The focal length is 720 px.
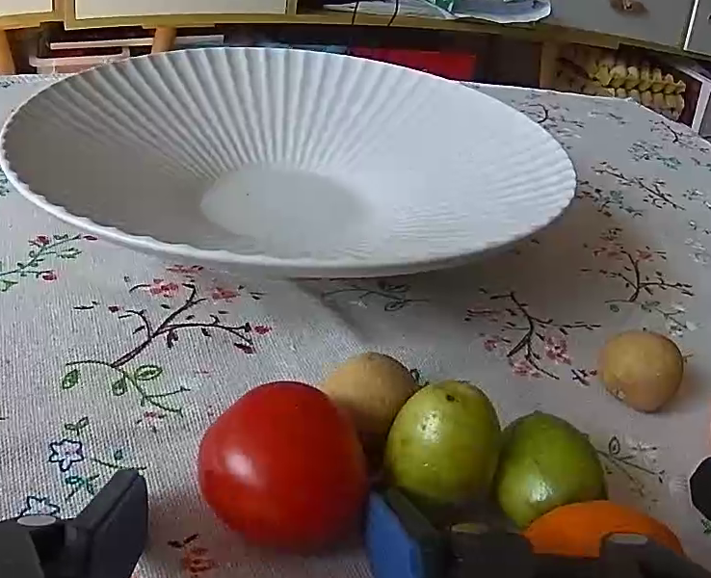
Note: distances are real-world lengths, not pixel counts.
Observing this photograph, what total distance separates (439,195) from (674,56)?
5.444 ft

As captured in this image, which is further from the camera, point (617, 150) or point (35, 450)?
point (617, 150)

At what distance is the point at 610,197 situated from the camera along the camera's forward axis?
36.4cm

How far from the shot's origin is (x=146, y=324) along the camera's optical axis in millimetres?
204

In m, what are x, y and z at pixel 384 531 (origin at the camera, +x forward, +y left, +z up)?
(0.122, -0.006, -0.042)

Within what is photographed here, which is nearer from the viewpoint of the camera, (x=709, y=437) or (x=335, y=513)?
(x=335, y=513)

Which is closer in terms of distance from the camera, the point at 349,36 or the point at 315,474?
the point at 315,474

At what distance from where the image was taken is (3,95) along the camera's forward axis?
345mm

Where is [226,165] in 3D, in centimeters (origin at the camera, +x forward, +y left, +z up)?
(29.5, 5.3, 5.2)

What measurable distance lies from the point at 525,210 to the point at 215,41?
3.540ft

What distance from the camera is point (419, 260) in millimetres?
179

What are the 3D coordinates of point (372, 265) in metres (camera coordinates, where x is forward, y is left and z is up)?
(0.174, -0.004, 0.006)

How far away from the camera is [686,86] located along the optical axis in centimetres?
164.5

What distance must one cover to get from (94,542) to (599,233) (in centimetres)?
27.9

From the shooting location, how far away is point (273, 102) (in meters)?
0.323

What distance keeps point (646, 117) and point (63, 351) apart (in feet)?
1.638

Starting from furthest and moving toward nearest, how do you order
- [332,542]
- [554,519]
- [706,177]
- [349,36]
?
1. [349,36]
2. [706,177]
3. [332,542]
4. [554,519]

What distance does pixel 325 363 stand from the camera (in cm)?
20.4

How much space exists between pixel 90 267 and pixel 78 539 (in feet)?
0.471

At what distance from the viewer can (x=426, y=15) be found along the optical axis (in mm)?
1265

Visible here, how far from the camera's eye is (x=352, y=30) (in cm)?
128.9

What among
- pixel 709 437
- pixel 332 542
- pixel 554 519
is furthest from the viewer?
pixel 709 437

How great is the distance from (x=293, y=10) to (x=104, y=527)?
1.175 metres
